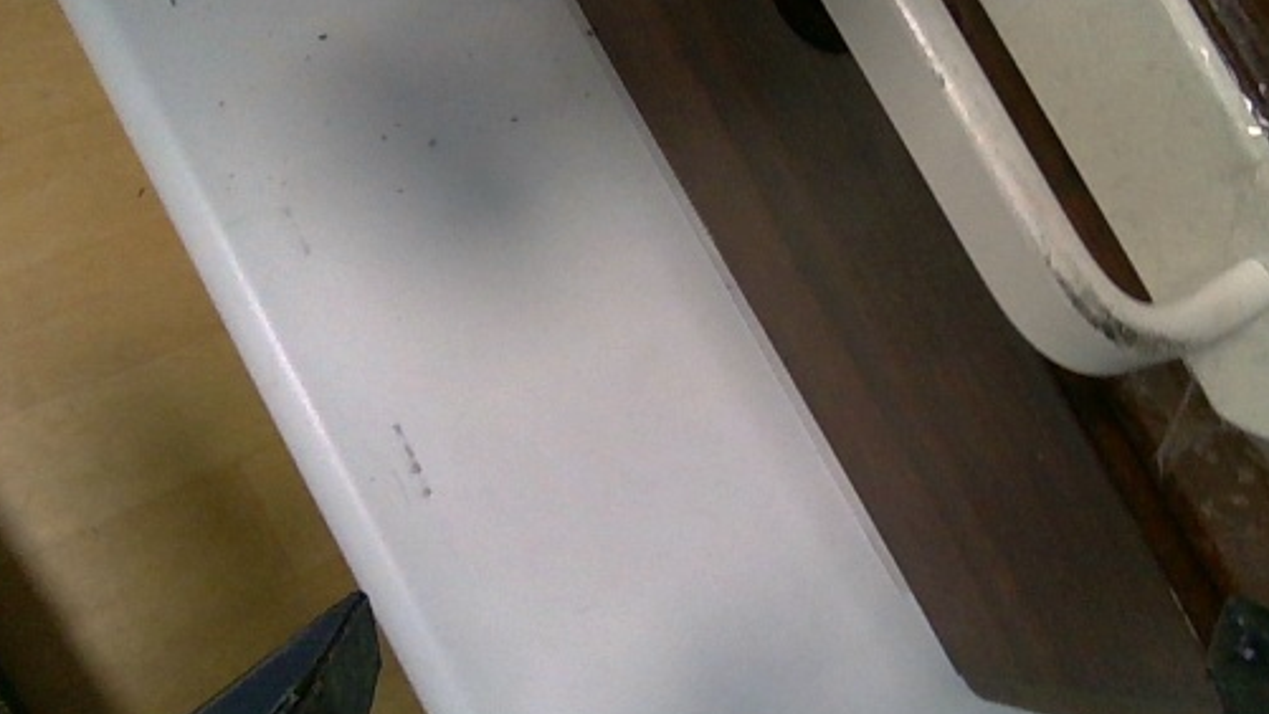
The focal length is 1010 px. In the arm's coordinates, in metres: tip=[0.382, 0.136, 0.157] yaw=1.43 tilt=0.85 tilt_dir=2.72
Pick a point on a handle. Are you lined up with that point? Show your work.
Handle: pixel (1072, 107)
Spot straight below the gripper: (515, 656)
Error right in the image ~ 0.055 m
Error up in the image ~ 0.077 m
Image right, in the arm's axes = (cos(yaw), sin(yaw)) = (cos(1.43), sin(1.43)) = (0.140, 0.990)
Image up, in the arm's axes = (-sin(yaw), cos(yaw)) = (-0.990, 0.140)
Move = error right * image right + error up * image up = 0.055 * (0.140, 0.990) + 0.077 * (-0.990, 0.140) = (-0.069, 0.065) m
New position = tip + move = (0.382, 0.136) + (-0.069, 0.065) = (0.313, 0.201) m
Length of the move = sqrt((-0.069)**2 + 0.065**2) = 0.095 m
Lined up (within 0.02 m)? 0.095 >= 0.02, so no
